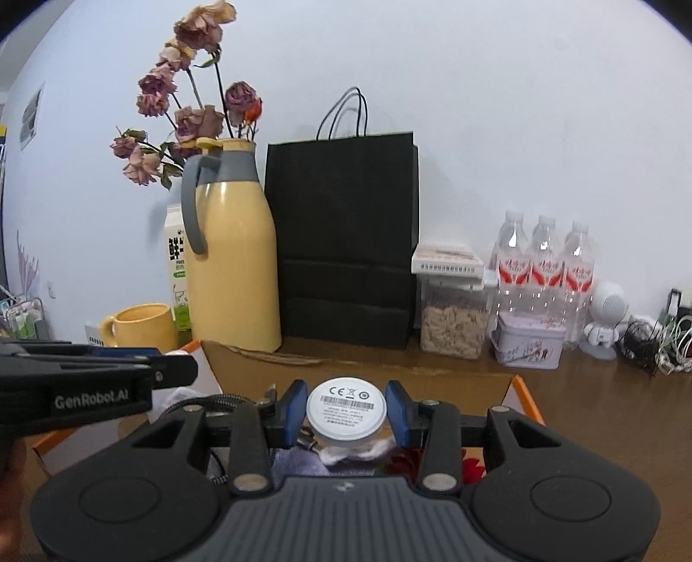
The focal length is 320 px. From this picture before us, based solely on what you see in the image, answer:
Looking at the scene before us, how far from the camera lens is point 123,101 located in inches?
25.67

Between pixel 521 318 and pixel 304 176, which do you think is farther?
pixel 304 176

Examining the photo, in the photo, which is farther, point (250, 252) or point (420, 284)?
point (420, 284)

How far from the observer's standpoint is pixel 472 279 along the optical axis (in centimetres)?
40.3

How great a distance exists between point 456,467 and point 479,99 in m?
0.60

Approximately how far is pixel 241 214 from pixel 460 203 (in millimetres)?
362

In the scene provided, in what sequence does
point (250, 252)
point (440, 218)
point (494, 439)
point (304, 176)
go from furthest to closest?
point (440, 218)
point (304, 176)
point (250, 252)
point (494, 439)

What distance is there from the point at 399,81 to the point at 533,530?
0.64 metres

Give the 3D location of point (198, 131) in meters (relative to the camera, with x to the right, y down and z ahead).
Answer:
(-0.229, -0.278, 0.402)

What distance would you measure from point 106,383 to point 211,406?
126 mm

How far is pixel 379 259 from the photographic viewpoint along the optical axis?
467 mm

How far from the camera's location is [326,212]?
18.92 inches

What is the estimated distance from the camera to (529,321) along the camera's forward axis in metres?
0.43

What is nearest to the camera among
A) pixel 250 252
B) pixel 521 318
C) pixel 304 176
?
pixel 250 252

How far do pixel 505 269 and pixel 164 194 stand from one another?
31.12 inches

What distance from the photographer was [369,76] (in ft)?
1.59

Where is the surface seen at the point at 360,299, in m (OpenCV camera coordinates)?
(0.021, -0.019, 0.491)

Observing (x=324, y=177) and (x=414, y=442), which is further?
(x=324, y=177)

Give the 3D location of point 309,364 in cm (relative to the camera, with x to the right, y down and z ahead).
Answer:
(-3.5, 5.0, 30.1)

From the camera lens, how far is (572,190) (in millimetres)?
439

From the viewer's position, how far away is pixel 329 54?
48.7cm

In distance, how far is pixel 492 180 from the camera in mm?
484

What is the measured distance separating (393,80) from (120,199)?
0.81 m
